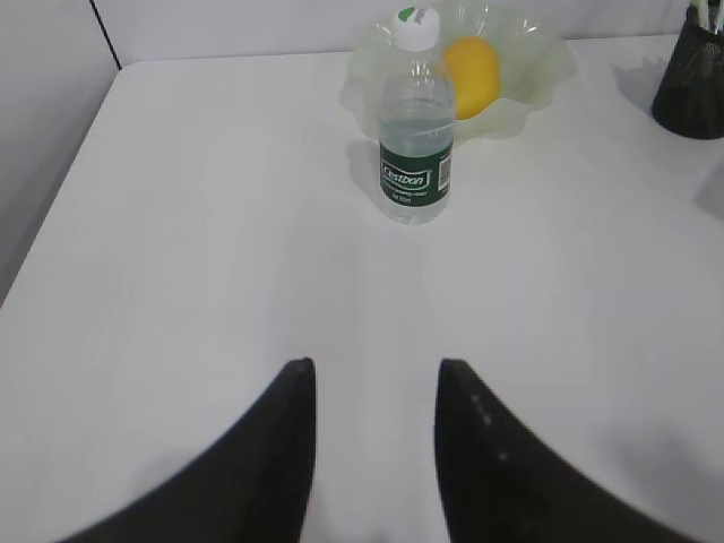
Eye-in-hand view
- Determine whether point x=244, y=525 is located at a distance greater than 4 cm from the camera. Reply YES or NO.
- YES
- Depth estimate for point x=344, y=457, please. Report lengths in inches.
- Around 14 in
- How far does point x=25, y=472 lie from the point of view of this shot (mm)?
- Around 351 mm
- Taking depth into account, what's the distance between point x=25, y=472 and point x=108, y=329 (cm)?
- Around 11 cm
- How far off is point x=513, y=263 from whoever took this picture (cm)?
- Around 44 cm
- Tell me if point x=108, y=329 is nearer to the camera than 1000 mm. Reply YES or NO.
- YES
